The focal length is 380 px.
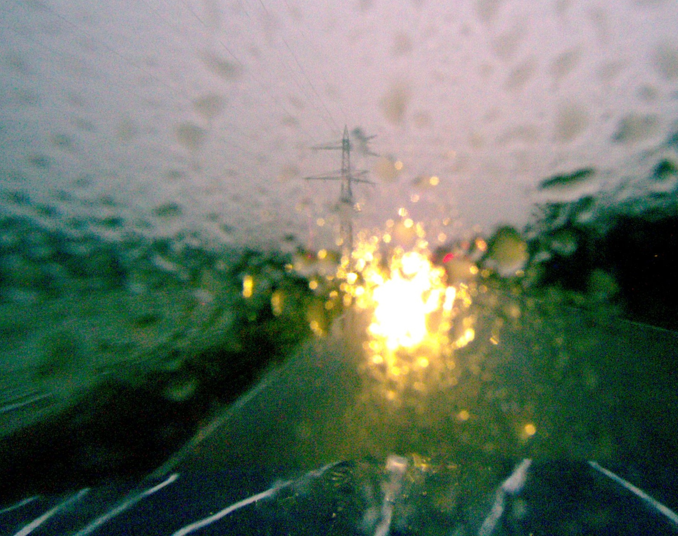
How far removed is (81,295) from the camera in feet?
223

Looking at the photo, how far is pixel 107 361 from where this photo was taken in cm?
2062

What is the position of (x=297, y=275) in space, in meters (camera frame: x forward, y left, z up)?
(18.70, 1.74, -0.38)

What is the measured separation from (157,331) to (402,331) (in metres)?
24.6

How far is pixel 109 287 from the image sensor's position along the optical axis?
8904 centimetres

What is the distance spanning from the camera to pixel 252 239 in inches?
624

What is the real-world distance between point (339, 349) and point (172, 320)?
3041 cm

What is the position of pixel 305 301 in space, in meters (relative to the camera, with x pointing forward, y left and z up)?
(18.46, 1.36, -1.60)

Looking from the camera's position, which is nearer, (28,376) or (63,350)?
(28,376)

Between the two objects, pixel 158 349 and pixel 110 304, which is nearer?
pixel 158 349

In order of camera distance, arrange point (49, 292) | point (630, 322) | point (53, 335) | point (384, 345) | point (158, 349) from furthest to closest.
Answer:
point (49, 292)
point (53, 335)
point (158, 349)
point (630, 322)
point (384, 345)

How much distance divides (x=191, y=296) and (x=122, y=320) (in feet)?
91.0

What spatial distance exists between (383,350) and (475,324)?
3.72 metres

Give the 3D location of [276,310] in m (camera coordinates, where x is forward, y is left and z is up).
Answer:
(16.57, 2.42, -1.78)

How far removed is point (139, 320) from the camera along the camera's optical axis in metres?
35.9

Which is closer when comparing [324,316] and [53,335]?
[324,316]

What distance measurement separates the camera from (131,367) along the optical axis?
18.4 m

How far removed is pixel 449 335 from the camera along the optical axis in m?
8.53

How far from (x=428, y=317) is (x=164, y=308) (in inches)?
1561

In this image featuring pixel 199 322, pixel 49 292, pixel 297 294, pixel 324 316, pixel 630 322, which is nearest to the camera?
pixel 630 322

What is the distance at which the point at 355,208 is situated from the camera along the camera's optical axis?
7374 cm

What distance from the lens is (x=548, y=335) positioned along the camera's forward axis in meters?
8.10

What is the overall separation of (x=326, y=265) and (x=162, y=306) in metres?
34.8
